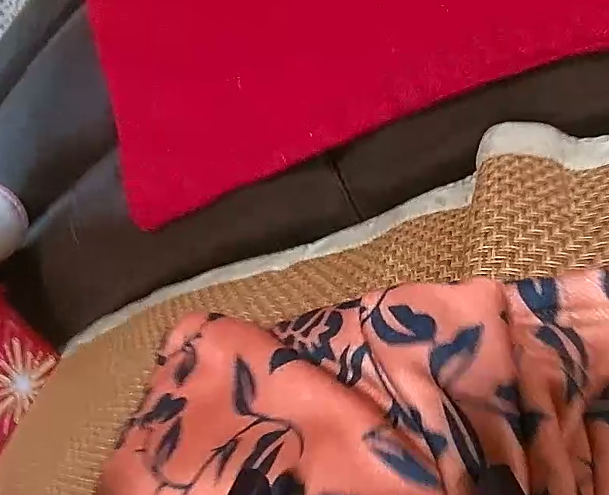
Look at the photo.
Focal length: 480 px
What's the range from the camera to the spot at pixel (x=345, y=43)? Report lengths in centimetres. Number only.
38.0

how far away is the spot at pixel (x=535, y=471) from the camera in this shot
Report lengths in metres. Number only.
0.103

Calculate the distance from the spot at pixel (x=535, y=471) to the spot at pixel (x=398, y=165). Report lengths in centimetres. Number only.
31.3

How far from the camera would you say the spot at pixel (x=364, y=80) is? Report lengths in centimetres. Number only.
37.9

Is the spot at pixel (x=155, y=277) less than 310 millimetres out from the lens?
No.

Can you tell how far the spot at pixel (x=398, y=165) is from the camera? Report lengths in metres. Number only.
0.389

